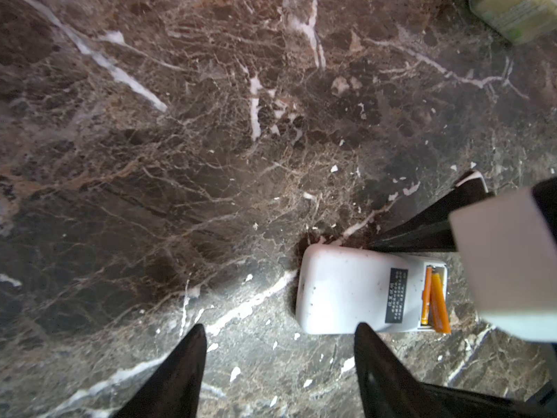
**Question:** Not the pixel distance, the real one: how far is the spot at pixel (x=253, y=176) from the spot at pixel (x=55, y=392)?
**Answer:** Close to 14.7 cm.

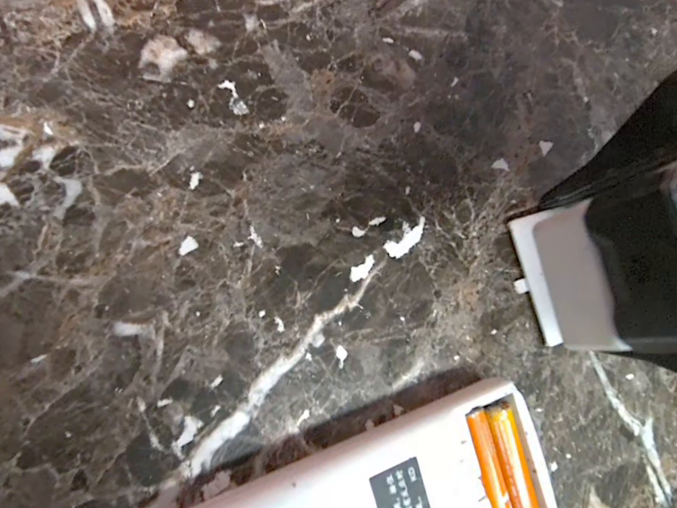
**Question:** Not the pixel distance, the real one: how far is the spot at pixel (x=556, y=90) from the spot at pixel (x=258, y=63)?
**Answer:** Close to 14.2 cm.

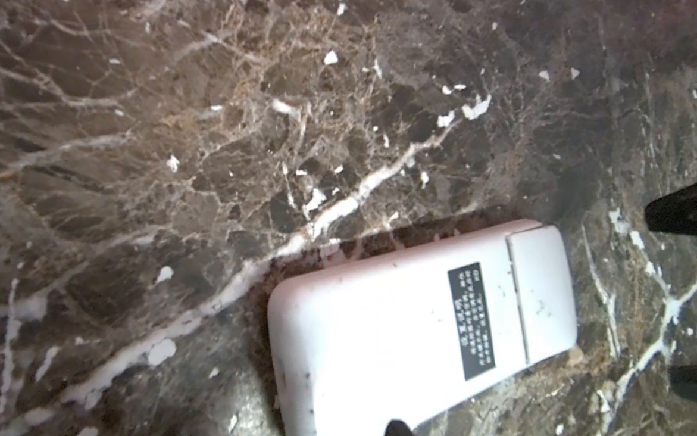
**Question:** Not the pixel distance, the real one: how far is the spot at pixel (x=38, y=12) from the spot at pixel (x=510, y=9)?
**Answer:** Close to 20.9 cm.

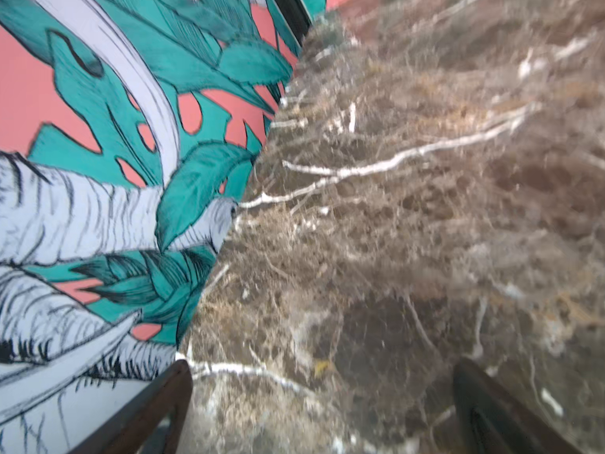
**Question:** Not the pixel distance, the real one: how far is the spot at pixel (x=319, y=97) from the spot at pixel (x=30, y=274)?
**Answer:** Close to 33.0 cm.

